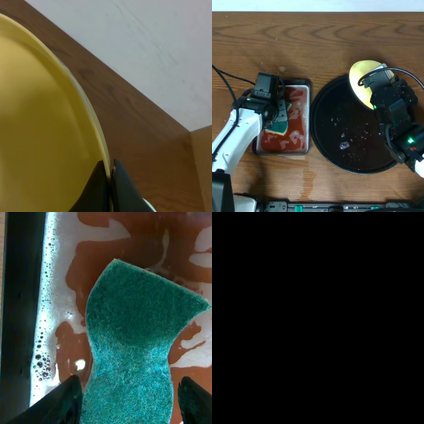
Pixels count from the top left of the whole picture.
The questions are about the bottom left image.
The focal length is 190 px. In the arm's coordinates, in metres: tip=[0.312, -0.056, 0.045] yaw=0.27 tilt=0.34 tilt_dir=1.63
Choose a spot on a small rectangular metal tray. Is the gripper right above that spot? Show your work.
Small rectangular metal tray: at (20, 300)
Where the gripper would land: (126, 369)
Error right in the image ≈ -0.064 m
Error up in the image ≈ 0.040 m
Image right, in the arm's axes = (cos(yaw), sin(yaw)) = (cos(0.27), sin(0.27)) = (0.964, 0.267)
Image up, in the arm's axes = (-sin(yaw), cos(yaw)) = (-0.267, 0.964)
Move = error right × image right + error up × image up = -0.064 × (0.964, 0.267) + 0.040 × (-0.267, 0.964) = (-0.072, 0.021) m
New position = tip + move = (0.312, -0.056) + (-0.072, 0.021) = (0.240, -0.035) m
Distance to move = √((-0.072)² + 0.021²) = 0.075 m
Lined up (within 0.02 m)? 0.075 ≥ 0.02, so no
